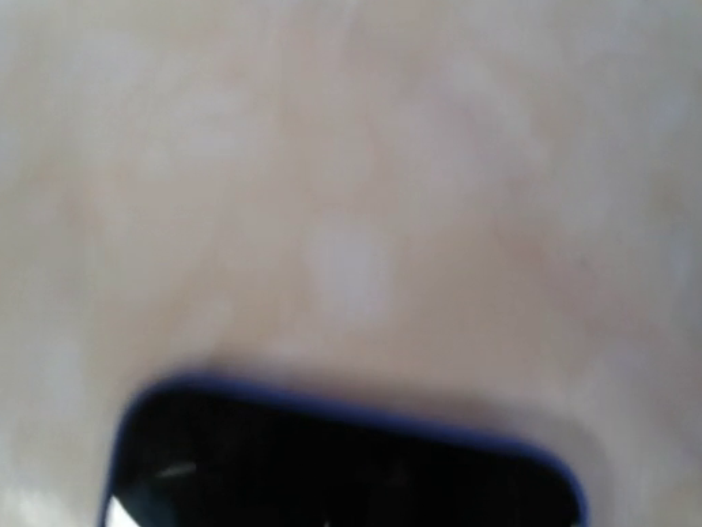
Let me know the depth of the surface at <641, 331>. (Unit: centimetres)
10.3 centimetres
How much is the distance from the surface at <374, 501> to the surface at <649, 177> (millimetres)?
66 millimetres
